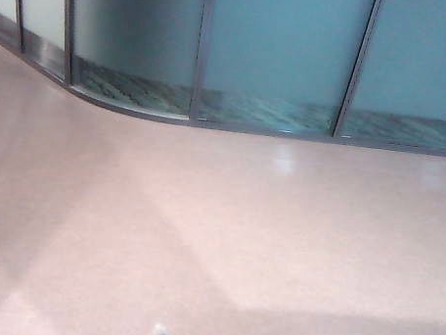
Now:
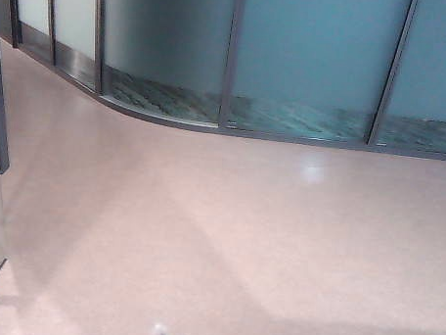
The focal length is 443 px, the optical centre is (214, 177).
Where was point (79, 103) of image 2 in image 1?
[49, 93]
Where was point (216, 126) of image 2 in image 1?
[187, 118]
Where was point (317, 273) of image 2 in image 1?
[281, 264]
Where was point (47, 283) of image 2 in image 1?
[20, 279]
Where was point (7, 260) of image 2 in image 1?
out of view
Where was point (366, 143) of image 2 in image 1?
[332, 135]
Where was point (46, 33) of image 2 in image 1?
[13, 20]
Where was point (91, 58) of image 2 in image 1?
[60, 48]
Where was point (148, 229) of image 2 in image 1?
[119, 224]
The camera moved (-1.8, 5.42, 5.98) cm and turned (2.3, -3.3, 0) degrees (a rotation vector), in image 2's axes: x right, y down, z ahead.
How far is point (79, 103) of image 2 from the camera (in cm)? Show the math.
Match in image 1: (49, 93)
Lens distortion: small
Without the rotation = (49, 93) rotated by (-2.3, 3.3, 0) degrees = (78, 113)
Disparity in y = 113 - 103 = 10 px
Pixels from centre = 113 - 177 = -64 px
Depth = (focal length * move down - pixels from centre * move ahead) / disparity = (443 * 5.42 - (-64) * 5.98) / 10 = (2401.06 - (-382.72)) / 10 = 2783.78 / 10 = 278.4 cm
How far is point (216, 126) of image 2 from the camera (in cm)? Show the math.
Match in image 1: (187, 118)
Lens distortion: small
Without the rotation = (187, 118) rotated by (-2.3, 3.3, 0) degrees = (213, 136)
Disparity in y = 136 - 126 = 10 px
Pixels from centre = 136 - 177 = -41 px
Depth = (focal length * move down - pixels from centre * move ahead) / disparity = (443 * 5.42 - (-41) * 5.98) / 10 = (2401.06 - (-245.18)) / 10 = 2646.24 / 10 = 264.6 cm
